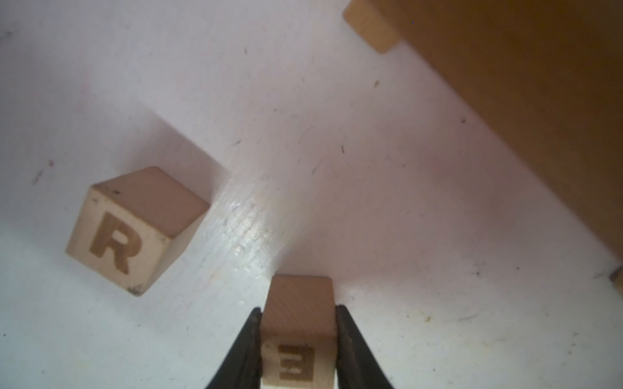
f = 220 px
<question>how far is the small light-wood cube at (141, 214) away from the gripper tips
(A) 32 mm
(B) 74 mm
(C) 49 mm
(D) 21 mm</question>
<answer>(B)</answer>
